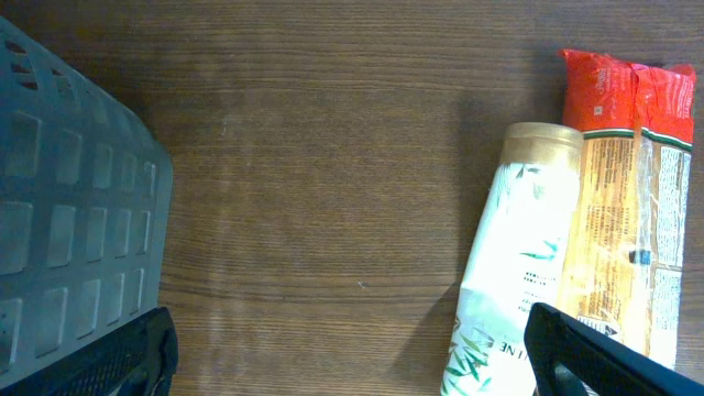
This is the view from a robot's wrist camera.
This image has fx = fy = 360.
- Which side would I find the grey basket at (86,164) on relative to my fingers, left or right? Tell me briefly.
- Left!
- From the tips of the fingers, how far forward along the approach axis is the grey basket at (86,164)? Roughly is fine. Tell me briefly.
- 88 millimeters.
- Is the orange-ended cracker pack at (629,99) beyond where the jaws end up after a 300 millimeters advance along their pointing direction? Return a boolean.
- False
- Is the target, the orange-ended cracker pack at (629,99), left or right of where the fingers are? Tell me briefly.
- Should be right.
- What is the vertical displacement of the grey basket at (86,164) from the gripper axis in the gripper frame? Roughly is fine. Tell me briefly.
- It's 13 millimeters up.
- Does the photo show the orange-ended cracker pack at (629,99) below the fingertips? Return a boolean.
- False.
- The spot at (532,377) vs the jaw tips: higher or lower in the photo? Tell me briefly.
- The spot at (532,377) is lower in the photo.
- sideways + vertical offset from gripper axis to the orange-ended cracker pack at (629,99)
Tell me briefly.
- Move 180 millimeters right and 29 millimeters up.
